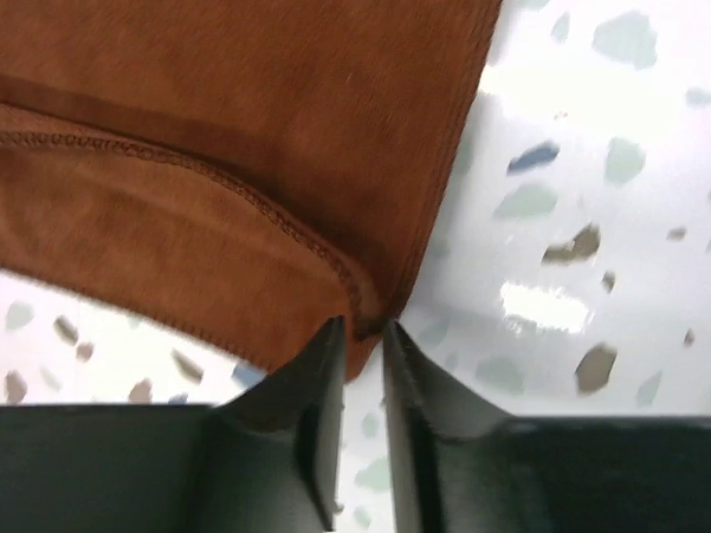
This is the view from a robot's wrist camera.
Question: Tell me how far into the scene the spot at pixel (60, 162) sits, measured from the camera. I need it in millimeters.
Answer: approximately 188 millimeters

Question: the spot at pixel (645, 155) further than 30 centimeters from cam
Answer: no

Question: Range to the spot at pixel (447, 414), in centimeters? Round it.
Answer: approximately 7 centimeters

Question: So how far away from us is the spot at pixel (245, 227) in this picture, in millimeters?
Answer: approximately 175 millimeters

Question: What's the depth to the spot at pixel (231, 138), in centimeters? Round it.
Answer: approximately 17 centimeters

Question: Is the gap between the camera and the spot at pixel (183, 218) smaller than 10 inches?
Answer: yes

